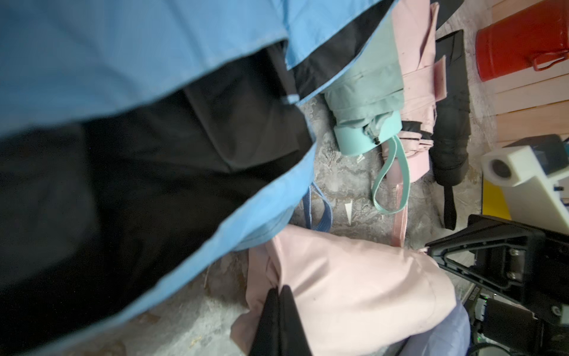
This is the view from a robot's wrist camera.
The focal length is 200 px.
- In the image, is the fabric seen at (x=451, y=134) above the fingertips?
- Yes.
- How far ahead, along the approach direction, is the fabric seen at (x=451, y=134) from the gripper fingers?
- Moving straight along its axis, the tool tip reaches the level of the fabric seen at (x=451, y=134) after 16.2 cm.
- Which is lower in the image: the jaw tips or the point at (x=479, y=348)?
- The point at (x=479, y=348) is lower in the image.
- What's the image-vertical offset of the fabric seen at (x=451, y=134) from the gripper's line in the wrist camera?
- From the hand camera's perspective, the fabric seen at (x=451, y=134) is offset from the gripper centerline by 3.2 cm up.
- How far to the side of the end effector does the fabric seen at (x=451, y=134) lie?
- The side-to-side move that centers the gripper on the fabric seen at (x=451, y=134) is 19.5 cm right.
